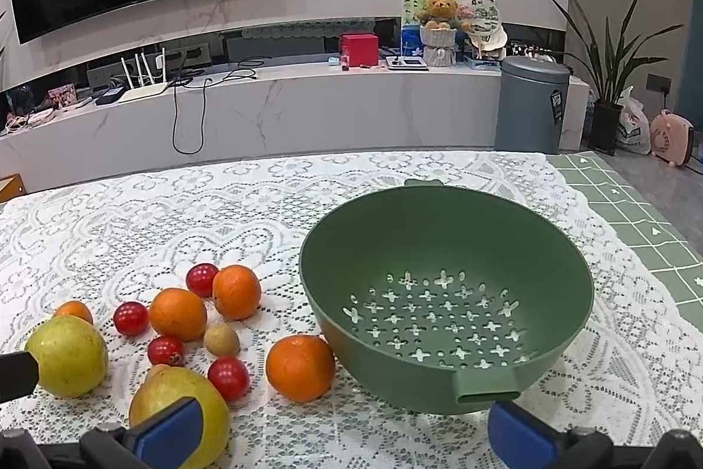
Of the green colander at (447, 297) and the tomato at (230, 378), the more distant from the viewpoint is the green colander.
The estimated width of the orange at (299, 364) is 45 millimetres.
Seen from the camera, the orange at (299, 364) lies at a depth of 276 millimetres.
